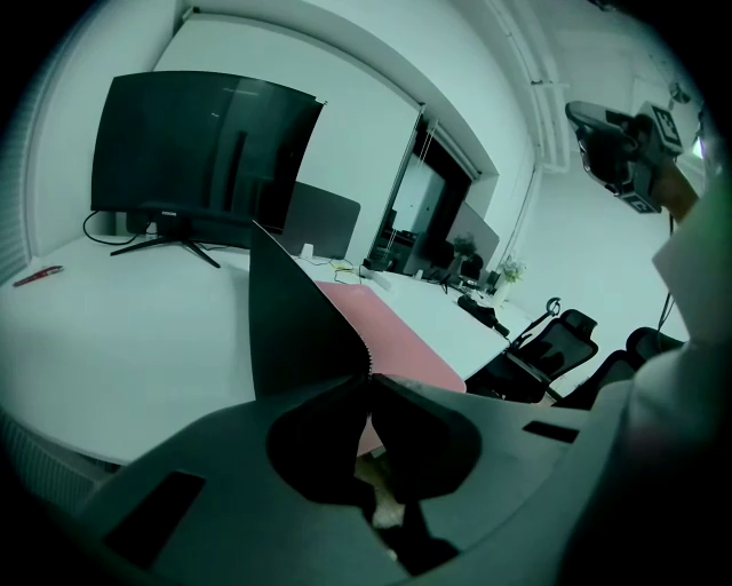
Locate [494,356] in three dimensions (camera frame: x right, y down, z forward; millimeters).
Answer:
(401, 204, 443)

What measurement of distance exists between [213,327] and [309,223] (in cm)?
46.9

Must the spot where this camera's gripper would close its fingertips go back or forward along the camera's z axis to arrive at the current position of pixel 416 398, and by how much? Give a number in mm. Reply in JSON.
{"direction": "back", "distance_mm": 41}

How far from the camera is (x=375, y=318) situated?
0.398 metres

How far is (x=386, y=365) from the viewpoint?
0.882ft

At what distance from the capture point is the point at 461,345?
1.417ft

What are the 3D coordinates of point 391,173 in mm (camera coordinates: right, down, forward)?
(149, -654, 848)

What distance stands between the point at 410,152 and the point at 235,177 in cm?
98.3

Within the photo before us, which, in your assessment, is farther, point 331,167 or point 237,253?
point 331,167

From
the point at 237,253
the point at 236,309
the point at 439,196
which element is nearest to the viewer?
the point at 236,309

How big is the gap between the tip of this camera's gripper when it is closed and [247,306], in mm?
283

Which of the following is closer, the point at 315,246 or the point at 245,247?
the point at 245,247

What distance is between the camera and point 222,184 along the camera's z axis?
0.305 meters

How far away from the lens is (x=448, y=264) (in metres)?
0.917

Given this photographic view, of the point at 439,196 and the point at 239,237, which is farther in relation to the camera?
the point at 439,196

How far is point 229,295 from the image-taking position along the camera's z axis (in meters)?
0.286

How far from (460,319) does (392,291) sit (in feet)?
0.937

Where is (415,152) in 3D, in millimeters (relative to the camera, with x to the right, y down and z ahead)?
(344, -938, 964)

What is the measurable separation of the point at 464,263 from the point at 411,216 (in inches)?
21.08

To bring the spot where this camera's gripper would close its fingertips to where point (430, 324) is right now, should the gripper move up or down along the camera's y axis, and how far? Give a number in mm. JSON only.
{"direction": "down", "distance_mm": 46}

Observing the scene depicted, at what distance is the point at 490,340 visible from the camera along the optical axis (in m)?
0.524

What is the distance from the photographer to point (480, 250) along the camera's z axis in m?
1.000

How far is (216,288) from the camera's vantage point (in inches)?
11.26

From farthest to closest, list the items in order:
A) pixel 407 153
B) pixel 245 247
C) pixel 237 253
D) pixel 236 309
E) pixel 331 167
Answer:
1. pixel 407 153
2. pixel 331 167
3. pixel 245 247
4. pixel 237 253
5. pixel 236 309

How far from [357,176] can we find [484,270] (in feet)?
3.621

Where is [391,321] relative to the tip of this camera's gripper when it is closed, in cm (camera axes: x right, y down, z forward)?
(5.7, 2.0, 30.5)

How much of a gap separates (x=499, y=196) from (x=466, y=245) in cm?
95.5
